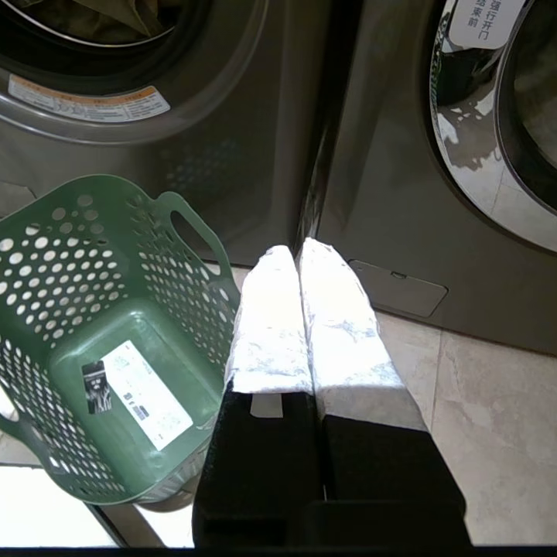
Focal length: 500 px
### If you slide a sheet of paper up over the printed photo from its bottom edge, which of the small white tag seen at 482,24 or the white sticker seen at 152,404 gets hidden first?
The white sticker

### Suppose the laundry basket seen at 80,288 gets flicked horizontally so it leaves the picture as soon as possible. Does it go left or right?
Left

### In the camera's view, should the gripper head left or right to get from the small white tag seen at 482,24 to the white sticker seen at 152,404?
Left

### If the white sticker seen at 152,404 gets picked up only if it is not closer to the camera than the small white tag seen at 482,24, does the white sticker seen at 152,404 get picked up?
Yes

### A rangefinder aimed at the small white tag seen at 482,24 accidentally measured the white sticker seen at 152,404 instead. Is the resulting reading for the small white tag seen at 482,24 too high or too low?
Too high

